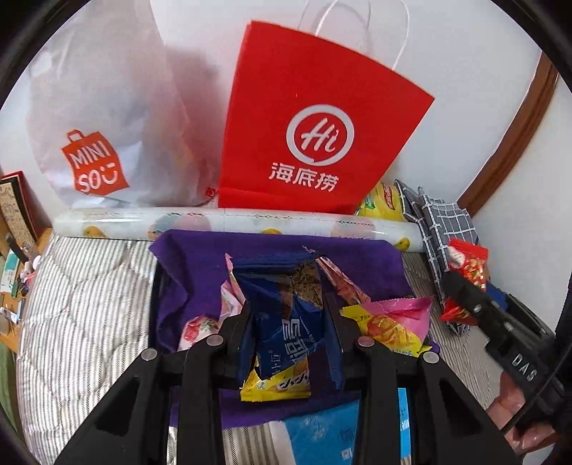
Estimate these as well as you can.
I want to know how far the patterned roll seen at (250, 218) is from the pink-and-yellow packet seen at (390, 322).
=> 0.20 m
What's the depth of the yellow packet seen at (275, 386) in this frame?
=> 0.16 m
Please tell me the depth of the pink-and-yellow packet seen at (390, 322) as seen from the camera.
=> 0.20 m
Can you tell how much farther the camera is from the patterned roll seen at (250, 218) than from the red bag seen at (315, 118)?
=> 0.05 m
So is the blue packet seen at (286, 322) further from the camera than 0.2 m, would you say? True or false?
=> False
From this vantage point, how far off is the point at (208, 244)?
=> 0.25 m
